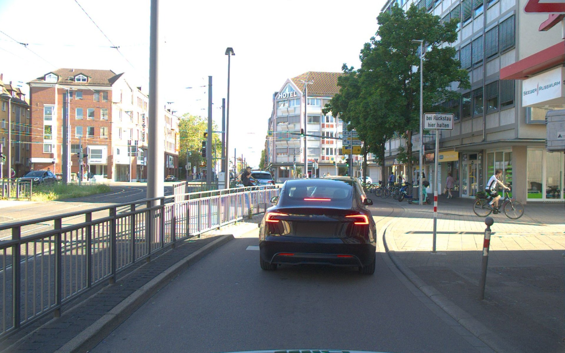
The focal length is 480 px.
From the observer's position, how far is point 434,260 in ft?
27.6

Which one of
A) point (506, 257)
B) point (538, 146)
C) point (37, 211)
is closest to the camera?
point (506, 257)

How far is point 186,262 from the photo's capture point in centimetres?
753

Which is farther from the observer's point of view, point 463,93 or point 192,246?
point 463,93

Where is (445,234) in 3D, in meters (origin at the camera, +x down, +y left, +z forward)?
(1.51, -4.15, 12.44)

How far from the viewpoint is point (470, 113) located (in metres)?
31.3

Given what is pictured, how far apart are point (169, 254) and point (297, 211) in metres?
2.62

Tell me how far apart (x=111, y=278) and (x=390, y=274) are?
13.7 ft

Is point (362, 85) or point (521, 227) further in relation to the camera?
point (362, 85)

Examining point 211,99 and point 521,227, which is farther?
point 211,99

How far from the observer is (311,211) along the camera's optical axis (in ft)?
22.6

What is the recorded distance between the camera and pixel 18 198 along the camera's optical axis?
72.0 ft

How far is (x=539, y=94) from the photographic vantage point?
8837mm

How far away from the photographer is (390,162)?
45.0m

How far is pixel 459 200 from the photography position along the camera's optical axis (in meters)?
28.4

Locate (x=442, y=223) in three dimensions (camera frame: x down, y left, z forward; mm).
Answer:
(1518, -5003, 15315)

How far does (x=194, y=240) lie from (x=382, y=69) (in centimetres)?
2047

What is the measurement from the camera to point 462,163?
32.8 m

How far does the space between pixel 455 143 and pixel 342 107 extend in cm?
896

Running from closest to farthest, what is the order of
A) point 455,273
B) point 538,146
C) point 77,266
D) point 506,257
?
point 77,266, point 455,273, point 506,257, point 538,146

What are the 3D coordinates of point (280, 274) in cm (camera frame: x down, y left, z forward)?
(143, 10, 705)

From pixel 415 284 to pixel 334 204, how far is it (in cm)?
159

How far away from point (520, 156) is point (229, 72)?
19.0 meters
